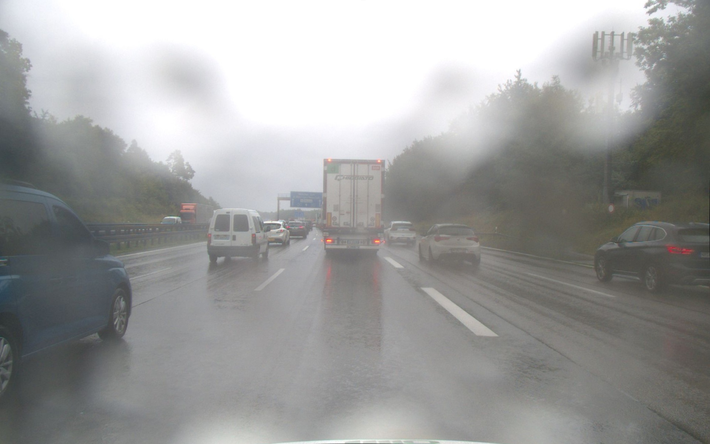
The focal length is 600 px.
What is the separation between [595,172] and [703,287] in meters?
58.8

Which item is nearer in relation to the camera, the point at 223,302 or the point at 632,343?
the point at 632,343

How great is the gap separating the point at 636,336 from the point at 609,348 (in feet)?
2.65

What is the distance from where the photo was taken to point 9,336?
16.0ft

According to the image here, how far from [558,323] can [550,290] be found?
16.6 ft

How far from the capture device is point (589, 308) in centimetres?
1061

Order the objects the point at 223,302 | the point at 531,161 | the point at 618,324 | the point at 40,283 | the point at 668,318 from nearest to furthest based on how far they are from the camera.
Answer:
the point at 40,283 < the point at 618,324 < the point at 668,318 < the point at 223,302 < the point at 531,161

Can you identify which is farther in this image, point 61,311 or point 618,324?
point 618,324

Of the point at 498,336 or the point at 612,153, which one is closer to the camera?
the point at 498,336

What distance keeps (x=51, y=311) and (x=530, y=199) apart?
58.2 meters

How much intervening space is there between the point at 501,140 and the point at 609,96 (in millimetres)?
13626

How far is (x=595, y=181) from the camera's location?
222ft

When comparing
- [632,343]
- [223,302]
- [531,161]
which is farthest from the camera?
[531,161]

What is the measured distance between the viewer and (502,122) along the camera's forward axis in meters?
74.2

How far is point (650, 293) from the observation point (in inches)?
519

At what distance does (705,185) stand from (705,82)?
30.6 feet

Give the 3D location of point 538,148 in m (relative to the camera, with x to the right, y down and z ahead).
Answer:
(17.35, -6.45, 58.13)

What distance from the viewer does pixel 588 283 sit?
15.4 metres

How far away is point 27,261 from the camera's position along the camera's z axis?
5.31 m

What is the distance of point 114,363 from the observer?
7093 millimetres

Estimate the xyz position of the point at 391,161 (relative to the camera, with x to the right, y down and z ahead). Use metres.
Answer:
(1.29, -2.28, 25.04)

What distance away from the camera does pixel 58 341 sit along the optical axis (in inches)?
221

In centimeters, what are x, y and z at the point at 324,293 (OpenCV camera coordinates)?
(-151, 298, 2494)
